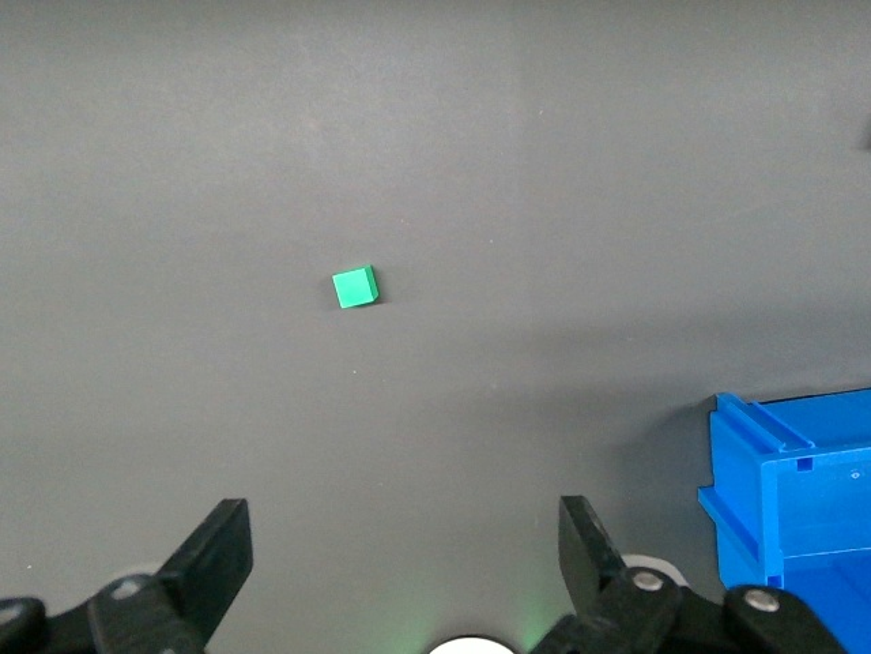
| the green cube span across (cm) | 4 |
